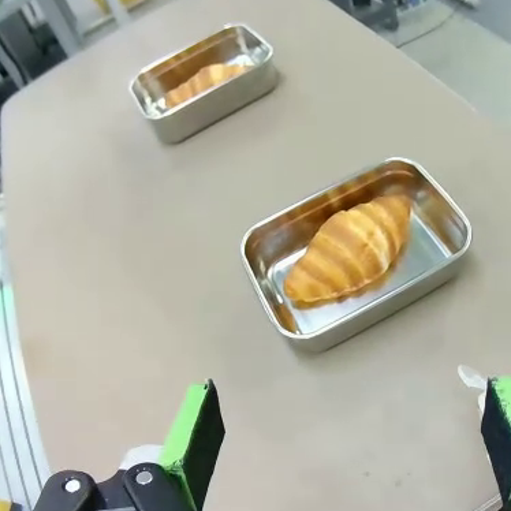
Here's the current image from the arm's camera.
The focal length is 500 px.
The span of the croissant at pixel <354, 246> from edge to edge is 2.7 inches.
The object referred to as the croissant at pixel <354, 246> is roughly 5.6 inches long.
